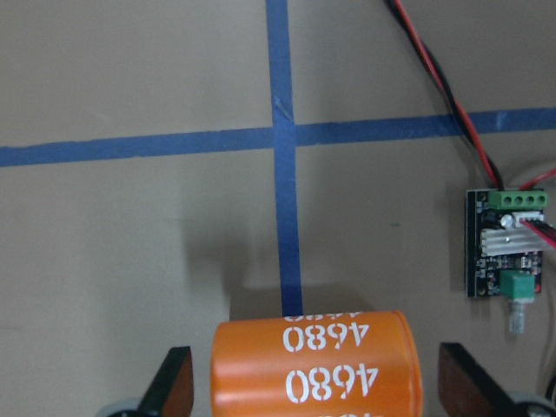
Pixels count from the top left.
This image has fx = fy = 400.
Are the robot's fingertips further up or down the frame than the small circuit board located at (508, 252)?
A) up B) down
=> B) down
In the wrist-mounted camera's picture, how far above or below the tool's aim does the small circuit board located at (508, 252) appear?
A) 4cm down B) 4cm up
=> B) 4cm up
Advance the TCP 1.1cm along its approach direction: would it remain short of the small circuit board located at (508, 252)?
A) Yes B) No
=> A) Yes
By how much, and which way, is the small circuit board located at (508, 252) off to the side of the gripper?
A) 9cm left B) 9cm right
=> B) 9cm right
